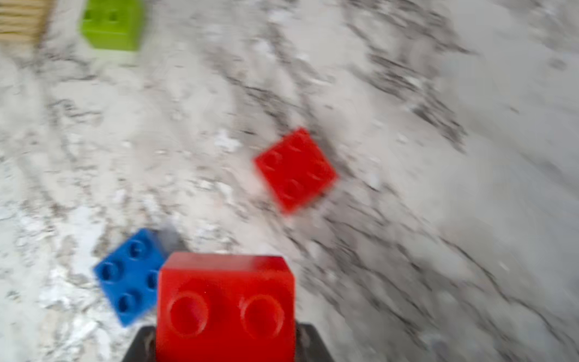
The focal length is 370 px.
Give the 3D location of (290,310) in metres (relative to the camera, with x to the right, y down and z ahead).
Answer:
(-0.001, 0.027, 0.089)

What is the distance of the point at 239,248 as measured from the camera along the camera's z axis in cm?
19.6

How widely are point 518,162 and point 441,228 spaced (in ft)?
0.176

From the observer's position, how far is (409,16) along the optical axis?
0.234 m

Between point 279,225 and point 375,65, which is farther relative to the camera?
point 375,65

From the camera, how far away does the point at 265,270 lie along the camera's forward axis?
89mm

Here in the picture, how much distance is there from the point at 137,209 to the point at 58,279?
55mm

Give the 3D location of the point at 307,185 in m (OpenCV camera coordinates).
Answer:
(0.007, 0.001, 0.186)

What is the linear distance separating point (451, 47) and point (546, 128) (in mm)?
62

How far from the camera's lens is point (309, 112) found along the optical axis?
0.708 feet

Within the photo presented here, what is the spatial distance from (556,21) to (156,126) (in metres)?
0.241

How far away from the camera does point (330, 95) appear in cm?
21.9

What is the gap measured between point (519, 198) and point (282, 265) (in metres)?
0.167

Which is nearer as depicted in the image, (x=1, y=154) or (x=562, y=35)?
(x=1, y=154)

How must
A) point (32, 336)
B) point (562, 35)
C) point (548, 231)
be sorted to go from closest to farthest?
point (32, 336)
point (548, 231)
point (562, 35)

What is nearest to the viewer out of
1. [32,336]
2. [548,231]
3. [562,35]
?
[32,336]

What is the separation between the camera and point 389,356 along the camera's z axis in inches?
7.62

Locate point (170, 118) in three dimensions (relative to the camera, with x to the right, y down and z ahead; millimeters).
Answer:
(-71, -35, 207)

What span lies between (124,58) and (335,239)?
161 millimetres

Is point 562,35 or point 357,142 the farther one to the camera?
point 562,35

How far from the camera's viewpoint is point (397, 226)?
0.679ft

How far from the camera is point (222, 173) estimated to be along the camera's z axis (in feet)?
0.669

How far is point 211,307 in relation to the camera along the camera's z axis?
8.5 centimetres
